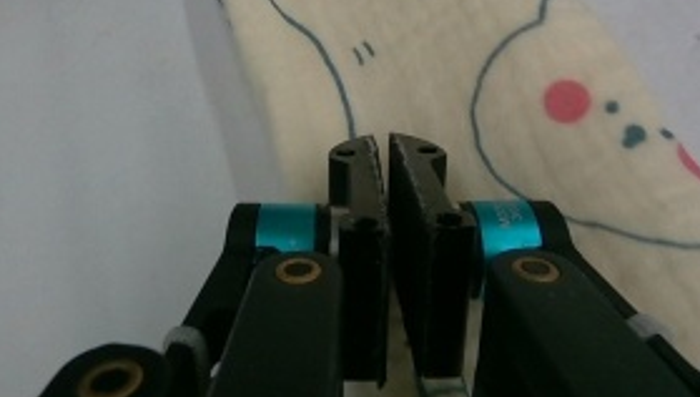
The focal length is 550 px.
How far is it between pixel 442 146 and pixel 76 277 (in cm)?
8.7

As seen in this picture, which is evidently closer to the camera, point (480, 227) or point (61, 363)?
point (480, 227)

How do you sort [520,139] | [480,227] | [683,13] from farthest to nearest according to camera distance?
[683,13] > [520,139] > [480,227]

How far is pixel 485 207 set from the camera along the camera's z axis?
0.266 feet

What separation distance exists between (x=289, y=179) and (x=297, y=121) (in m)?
0.01

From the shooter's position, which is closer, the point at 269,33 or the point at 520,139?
the point at 520,139

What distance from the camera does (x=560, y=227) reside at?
78 mm

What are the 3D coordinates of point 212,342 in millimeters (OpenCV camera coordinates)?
(-18, 18, 69)

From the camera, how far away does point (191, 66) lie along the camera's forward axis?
13.8cm

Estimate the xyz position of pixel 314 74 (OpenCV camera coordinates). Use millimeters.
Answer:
(-8, -28, 121)

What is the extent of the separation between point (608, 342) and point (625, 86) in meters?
0.07

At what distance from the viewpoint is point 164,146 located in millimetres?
132

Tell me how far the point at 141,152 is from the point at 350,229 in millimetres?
79

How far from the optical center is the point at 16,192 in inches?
5.22

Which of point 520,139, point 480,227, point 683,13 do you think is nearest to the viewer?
point 480,227

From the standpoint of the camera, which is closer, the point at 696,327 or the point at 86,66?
the point at 696,327

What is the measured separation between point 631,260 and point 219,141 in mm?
90

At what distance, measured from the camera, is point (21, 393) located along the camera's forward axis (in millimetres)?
117

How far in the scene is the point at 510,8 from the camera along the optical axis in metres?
0.12

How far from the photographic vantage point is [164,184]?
0.13 m

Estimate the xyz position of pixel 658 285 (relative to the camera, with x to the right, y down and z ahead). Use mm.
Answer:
(47, 13, 87)

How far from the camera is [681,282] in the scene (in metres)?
0.09

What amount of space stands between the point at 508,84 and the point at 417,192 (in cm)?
4.7
